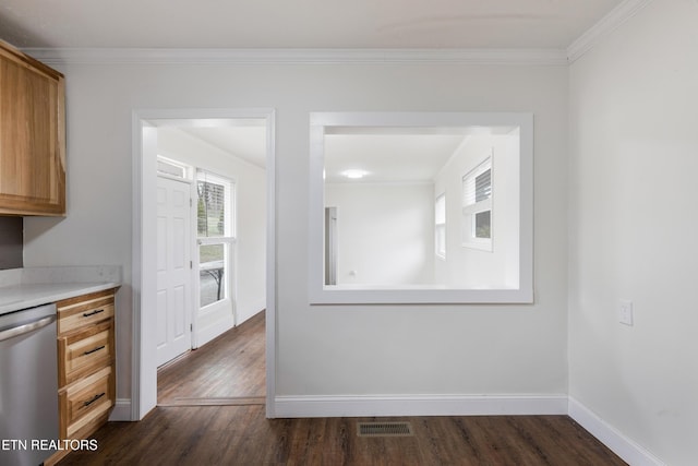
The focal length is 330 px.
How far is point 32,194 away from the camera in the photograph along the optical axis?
2.04 meters

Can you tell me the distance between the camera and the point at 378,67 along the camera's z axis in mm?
2301

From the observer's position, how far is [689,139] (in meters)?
1.53

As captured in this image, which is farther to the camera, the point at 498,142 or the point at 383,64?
the point at 498,142

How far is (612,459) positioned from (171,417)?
2.73 m

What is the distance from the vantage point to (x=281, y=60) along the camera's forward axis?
228cm

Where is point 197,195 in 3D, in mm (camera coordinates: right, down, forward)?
(-1781, -437, 3939)

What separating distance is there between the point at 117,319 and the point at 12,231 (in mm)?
886

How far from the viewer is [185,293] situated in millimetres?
3666

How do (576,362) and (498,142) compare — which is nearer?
(576,362)

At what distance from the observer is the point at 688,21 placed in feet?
5.02

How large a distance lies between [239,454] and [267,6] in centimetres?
252

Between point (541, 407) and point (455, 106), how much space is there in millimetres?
2161

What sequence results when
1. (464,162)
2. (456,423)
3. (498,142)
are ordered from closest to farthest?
1. (456,423)
2. (498,142)
3. (464,162)

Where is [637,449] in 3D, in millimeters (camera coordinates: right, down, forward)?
(1541, 1154, 1785)

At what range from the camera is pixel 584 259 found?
2172 mm

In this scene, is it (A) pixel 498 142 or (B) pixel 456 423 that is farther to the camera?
(A) pixel 498 142

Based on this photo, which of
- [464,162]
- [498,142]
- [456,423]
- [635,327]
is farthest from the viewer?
[464,162]

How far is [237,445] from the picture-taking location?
2.01 meters

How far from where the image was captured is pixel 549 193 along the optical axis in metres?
2.31

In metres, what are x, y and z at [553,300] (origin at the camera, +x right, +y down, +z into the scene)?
(1.42, 0.47, 2.32)

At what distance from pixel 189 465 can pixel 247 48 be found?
8.37 feet

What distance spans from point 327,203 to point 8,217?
5637mm
